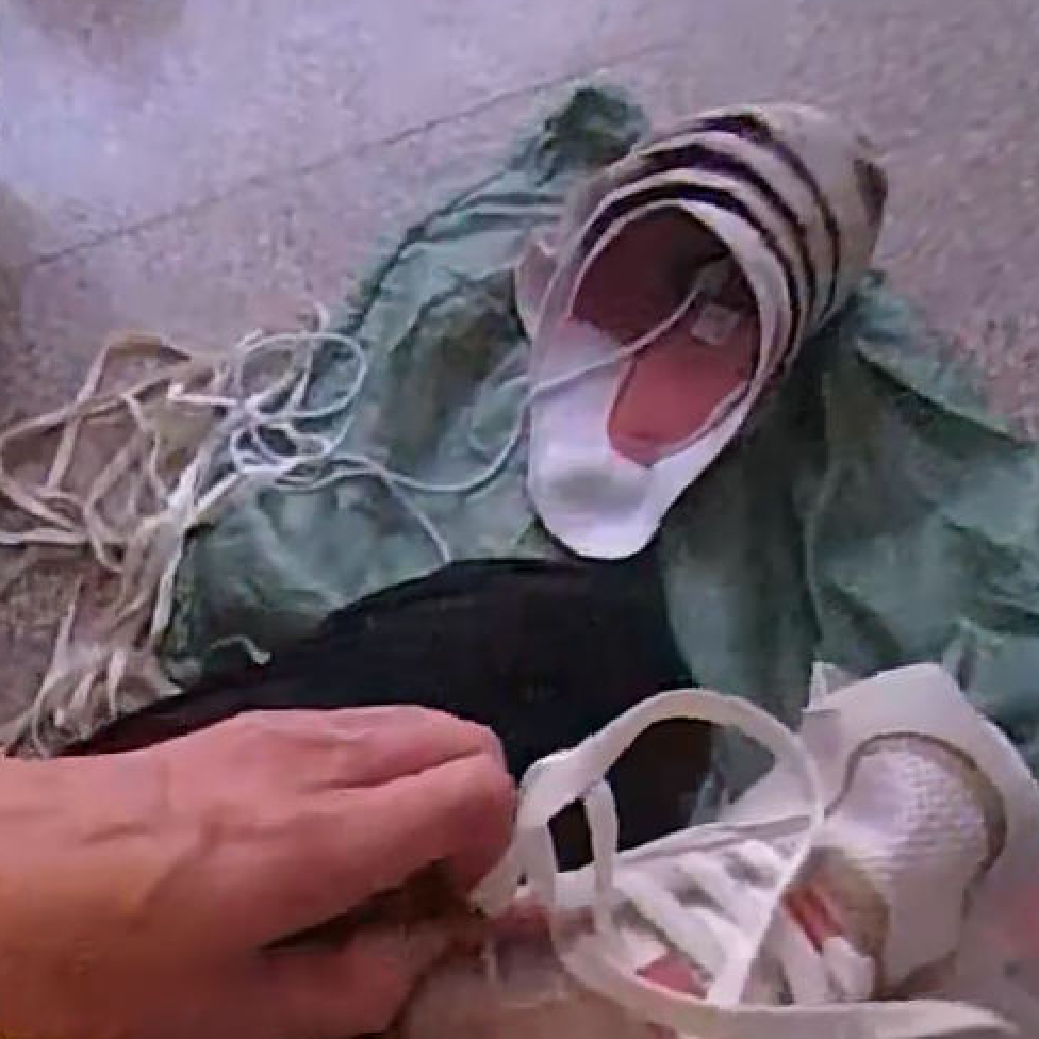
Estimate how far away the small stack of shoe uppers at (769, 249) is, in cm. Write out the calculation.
Edge pixels: (849, 125), (533, 509)
Actual span ≈ 28.7 cm
Span in the image = √((849 - 533)² + (509 - 125)²) = 497 px
Focal length ≈ 1290 px
Distance = focal length × actual span / span in the image = 1290 × 28.7 / 497 = 74.5 cm
